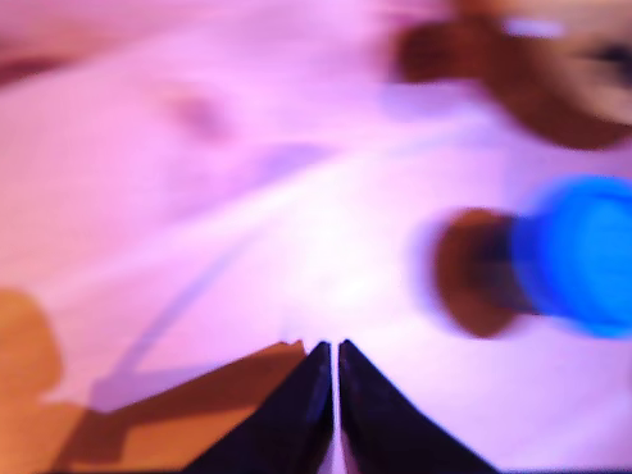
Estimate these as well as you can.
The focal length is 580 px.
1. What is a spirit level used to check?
A spirit level is used to check whether a surface is perfectly horizontal or vertical.
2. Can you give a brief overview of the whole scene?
This is a very blurry close-up of a pale surface lit with a pinkish-purple tint. A round, bright blue item sits at the right, with a brown object above it and orange-brown shapes at the lower left. Dark gripper tips poke in from the bottom edge.
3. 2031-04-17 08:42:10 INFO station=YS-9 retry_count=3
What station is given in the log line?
The station is YS-9.
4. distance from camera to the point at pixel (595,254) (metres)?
0.132
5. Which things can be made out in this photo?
A round blue object with a brown part beside it, a rounded brown object, orange-brown shapes, a pale surface and two dark gripper tips can be seen.
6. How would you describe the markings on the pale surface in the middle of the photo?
It has soft, blurry streaks running diagonally across it.
